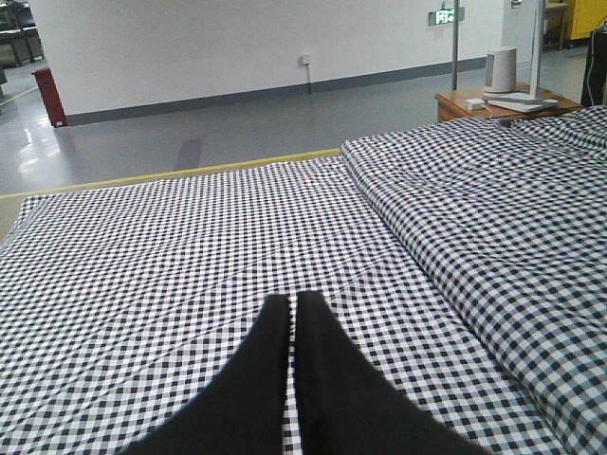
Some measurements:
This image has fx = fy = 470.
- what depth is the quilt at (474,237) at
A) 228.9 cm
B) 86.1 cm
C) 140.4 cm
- B)
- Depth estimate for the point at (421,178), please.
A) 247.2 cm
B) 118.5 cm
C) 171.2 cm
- B)
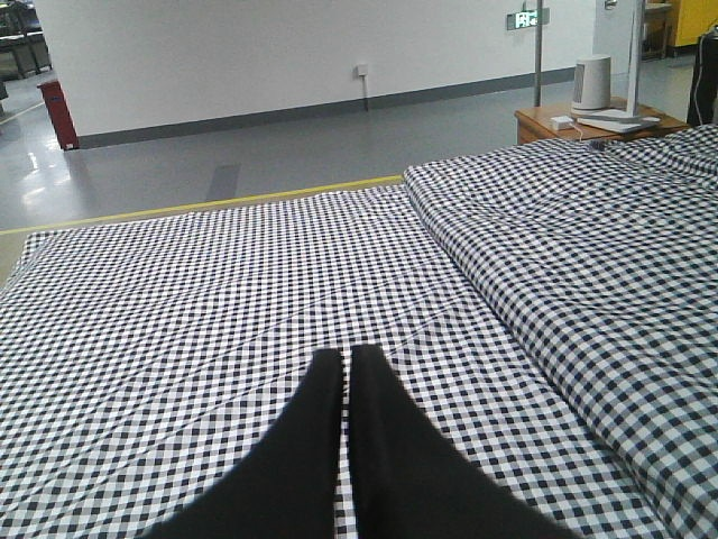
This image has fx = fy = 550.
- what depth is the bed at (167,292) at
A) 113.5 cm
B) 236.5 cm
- A)
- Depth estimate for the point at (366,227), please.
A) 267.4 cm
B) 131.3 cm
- B)
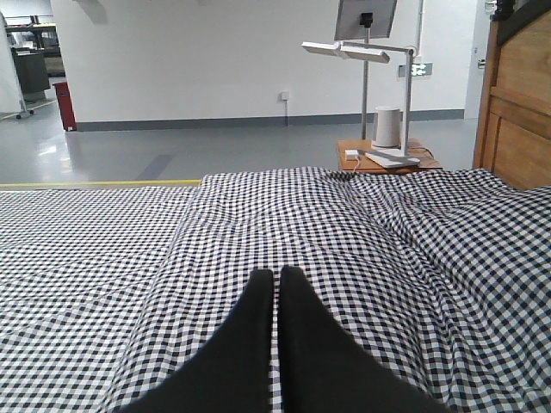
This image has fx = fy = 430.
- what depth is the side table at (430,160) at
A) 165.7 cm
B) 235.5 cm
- A)
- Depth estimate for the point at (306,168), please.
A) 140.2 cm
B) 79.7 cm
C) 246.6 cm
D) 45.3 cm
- A)
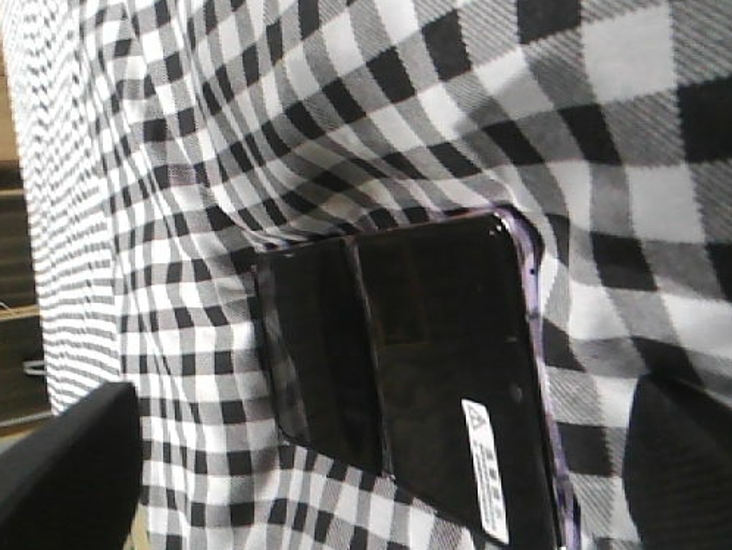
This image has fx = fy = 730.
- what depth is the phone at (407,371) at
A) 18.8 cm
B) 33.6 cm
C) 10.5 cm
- A)
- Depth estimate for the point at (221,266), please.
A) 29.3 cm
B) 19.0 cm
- A)
